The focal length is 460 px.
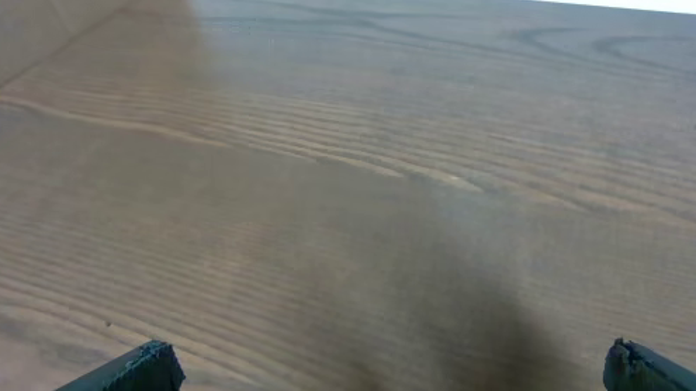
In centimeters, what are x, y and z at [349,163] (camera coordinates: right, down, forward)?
(0.2, -2.6, 37.9)

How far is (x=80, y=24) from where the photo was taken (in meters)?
0.597

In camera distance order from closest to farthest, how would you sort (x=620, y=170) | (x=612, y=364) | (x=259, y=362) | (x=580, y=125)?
(x=612, y=364), (x=259, y=362), (x=620, y=170), (x=580, y=125)

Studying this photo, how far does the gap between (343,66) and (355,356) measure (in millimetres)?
318

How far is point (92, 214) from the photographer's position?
36.8 cm

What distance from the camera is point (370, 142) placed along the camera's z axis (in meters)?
0.394

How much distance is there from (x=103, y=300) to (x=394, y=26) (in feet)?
1.352

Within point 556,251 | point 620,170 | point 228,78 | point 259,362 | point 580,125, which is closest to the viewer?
point 259,362

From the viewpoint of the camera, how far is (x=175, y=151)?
41.3 cm

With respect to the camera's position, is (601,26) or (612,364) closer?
(612,364)

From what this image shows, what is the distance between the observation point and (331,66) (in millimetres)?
487

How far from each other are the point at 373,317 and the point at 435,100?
23.1 cm

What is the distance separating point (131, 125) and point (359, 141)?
0.219 metres

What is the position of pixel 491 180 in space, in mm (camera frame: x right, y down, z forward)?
(112, -11, 348)

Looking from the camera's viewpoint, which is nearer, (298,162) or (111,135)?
(298,162)

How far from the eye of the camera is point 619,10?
52.1cm

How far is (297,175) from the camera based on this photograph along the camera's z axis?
376 millimetres

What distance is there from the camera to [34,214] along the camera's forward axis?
376 mm

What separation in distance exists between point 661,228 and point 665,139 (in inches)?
4.10

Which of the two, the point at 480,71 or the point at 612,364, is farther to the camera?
the point at 480,71

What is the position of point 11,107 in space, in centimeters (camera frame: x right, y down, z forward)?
(-33.8, -8.9, 49.1)

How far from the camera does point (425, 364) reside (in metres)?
0.254

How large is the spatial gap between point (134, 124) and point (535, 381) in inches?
15.92
